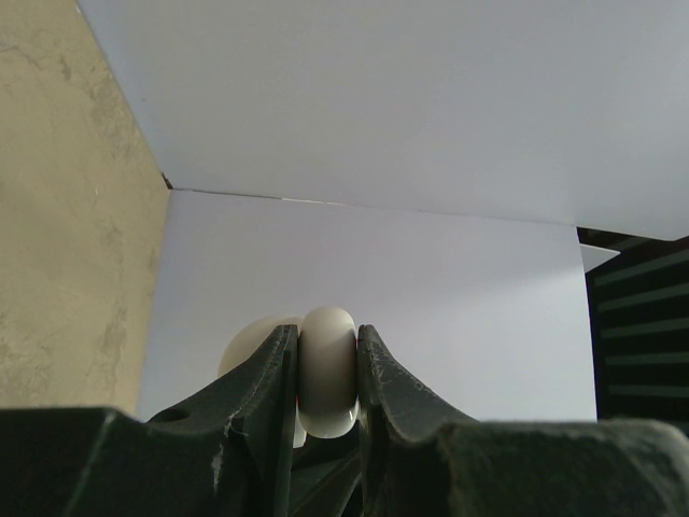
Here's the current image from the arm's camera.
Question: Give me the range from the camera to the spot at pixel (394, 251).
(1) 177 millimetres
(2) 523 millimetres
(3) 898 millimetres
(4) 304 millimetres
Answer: (3)

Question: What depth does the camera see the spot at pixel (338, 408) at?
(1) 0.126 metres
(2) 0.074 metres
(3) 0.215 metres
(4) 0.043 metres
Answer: (1)

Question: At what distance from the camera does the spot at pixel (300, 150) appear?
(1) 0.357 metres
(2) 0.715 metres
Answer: (2)

